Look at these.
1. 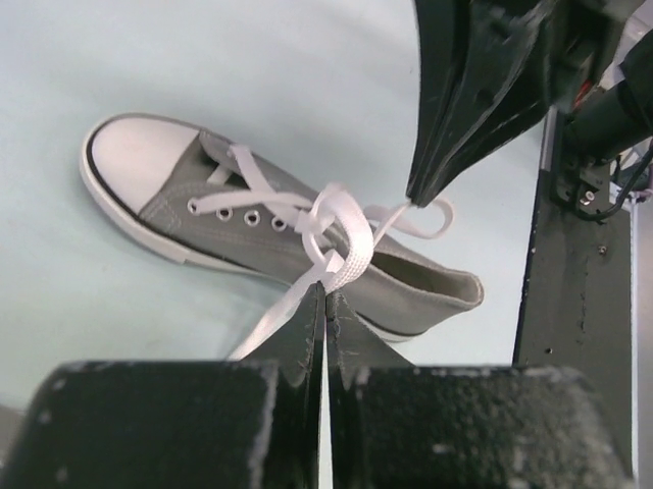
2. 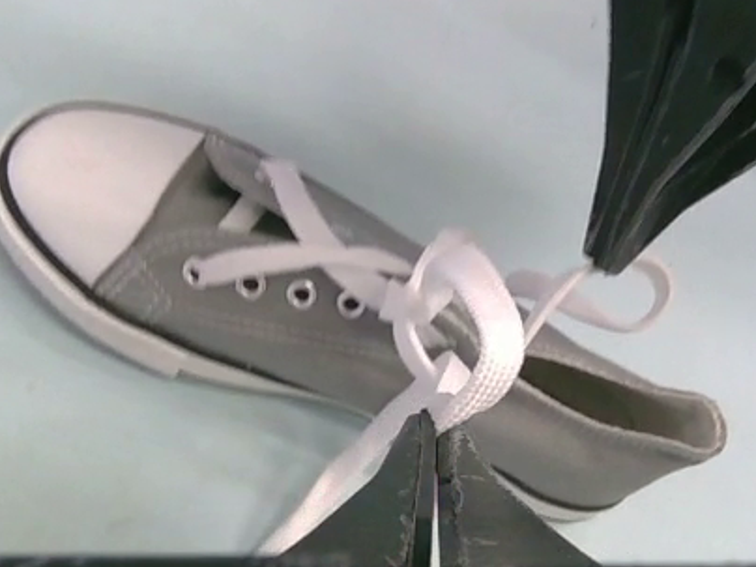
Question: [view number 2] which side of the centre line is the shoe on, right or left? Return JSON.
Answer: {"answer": "left"}

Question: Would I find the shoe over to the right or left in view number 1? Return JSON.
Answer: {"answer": "left"}

